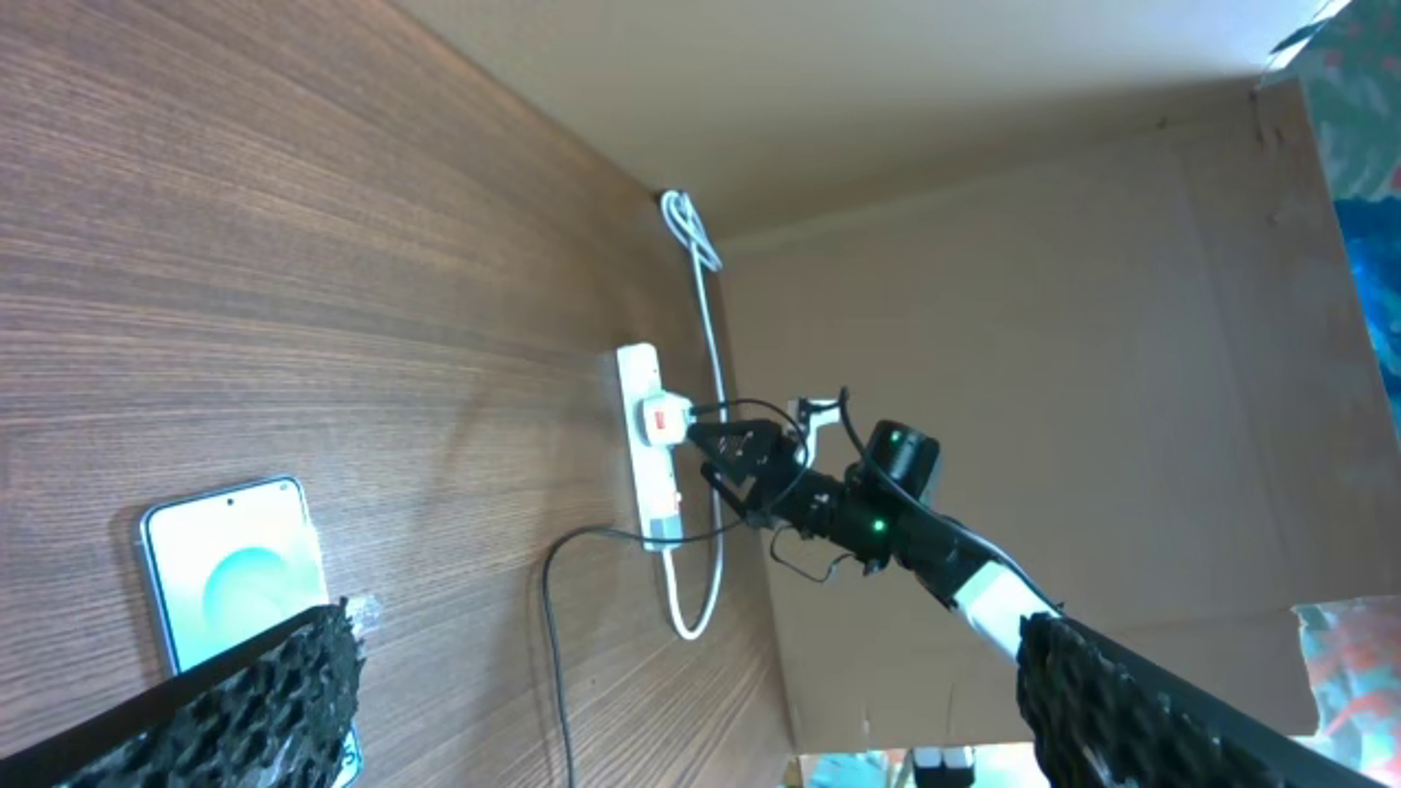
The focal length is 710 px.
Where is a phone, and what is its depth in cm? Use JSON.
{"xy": [230, 546], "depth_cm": 29.4}
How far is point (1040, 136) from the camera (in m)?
0.881
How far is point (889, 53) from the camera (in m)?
0.642
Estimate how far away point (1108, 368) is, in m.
0.939
